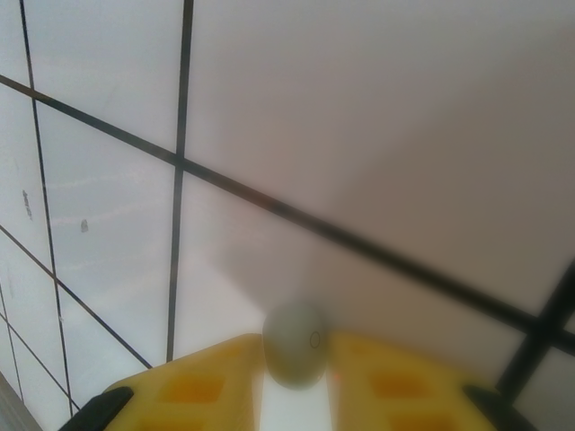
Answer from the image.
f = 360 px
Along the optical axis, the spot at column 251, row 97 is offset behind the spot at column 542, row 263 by 0.03 meters.
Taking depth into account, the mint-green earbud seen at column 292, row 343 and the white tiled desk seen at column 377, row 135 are 0.05 meters apart.
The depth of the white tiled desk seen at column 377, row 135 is 0.07 meters.
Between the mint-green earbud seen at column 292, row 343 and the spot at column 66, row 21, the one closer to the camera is the mint-green earbud seen at column 292, row 343.
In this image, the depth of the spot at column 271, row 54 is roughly 0.08 meters.
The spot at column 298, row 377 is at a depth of 0.09 meters.
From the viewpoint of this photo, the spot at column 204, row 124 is 0.10 meters away.
